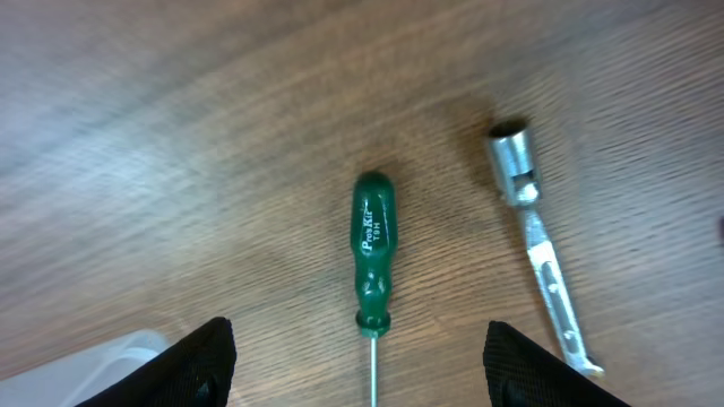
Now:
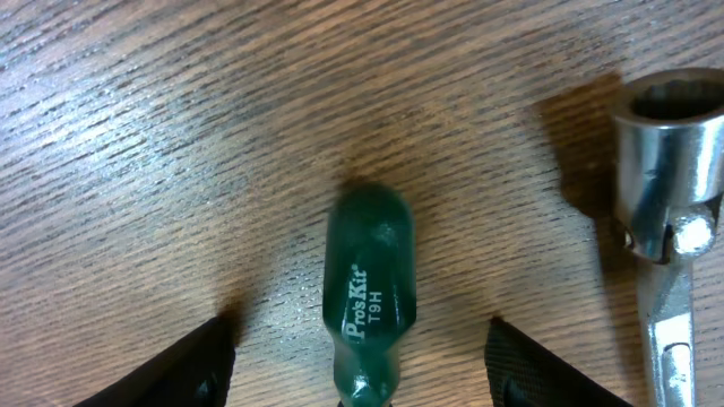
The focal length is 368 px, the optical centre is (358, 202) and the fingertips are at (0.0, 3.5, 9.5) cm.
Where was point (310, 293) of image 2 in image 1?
[341, 239]
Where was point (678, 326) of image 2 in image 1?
[544, 250]
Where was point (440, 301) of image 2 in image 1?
[415, 243]
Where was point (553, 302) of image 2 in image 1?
[480, 243]
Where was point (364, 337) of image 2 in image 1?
[371, 249]
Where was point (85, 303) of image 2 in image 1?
[210, 249]
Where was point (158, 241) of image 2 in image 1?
[257, 209]
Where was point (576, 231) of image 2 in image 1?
[485, 199]
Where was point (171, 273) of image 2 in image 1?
[262, 228]
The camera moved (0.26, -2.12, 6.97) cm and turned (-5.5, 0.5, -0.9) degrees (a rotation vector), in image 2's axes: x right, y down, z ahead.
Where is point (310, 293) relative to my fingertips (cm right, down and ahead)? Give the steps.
Same point in image 1: (341, 239)
Lens distortion: small
With the camera's turn undone = (341, 239) rotated by (5.5, -0.5, 0.9) degrees = (338, 203)
Parallax in y = 203 - 293 = -90 px
Pixels from centre = 203 - 202 = 1 px
Depth = (focal length · move down - pixels from centre · move ahead) / parallax = (368 · (-2.12) - 1 · 6.97) / (-90) = (-780.16 - 6.97) / (-90) = -787.13 / (-90) = 8.7 cm
Right of the camera = (x - centre x) · depth / focal length = (310 - 358) · 8.7 / 368 = -1.1 cm
Down from the camera = (y - centre y) · depth / focal length = (293 - 202) · 8.7 / 368 = 2.2 cm
Offset = (right, down, depth) - fingertips = (-1.1, 2.2, 8.7) - (0.0, 3.5, 9.5) = (-1.1, -1.3, -0.8) cm
Would closing now pinch that exact spot? maybe
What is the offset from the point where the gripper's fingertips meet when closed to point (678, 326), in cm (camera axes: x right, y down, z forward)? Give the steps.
Same point in image 1: (544, 250)
Lens distortion: small
With the camera's turn undone = (544, 250) rotated by (5.5, -0.5, 0.9) degrees = (538, 217)
Parallax in x = 538 - 678 = -140 px
Pixels from centre = 538 - 358 = 180 px
Depth = (focal length · move right - pixels from centre · move ahead) / parallax = (368 · 0.26 - 180 · 6.97) / (-140) = (95.68 - 1254.6) / (-140) = -1158.92 / (-140) = 8.3 cm
Right of the camera = (x - centre x) · depth / focal length = (678 - 358) · 8.3 / 368 = 7.2 cm
Down from the camera = (y - centre y) · depth / focal length = (326 - 202) · 8.3 / 368 = 2.8 cm
Offset = (right, down, depth) - fingertips = (7.2, 2.8, 8.3) - (0.0, 3.5, 9.5) = (7.2, -0.7, -1.2) cm
Would closing now pinch that exact spot? no
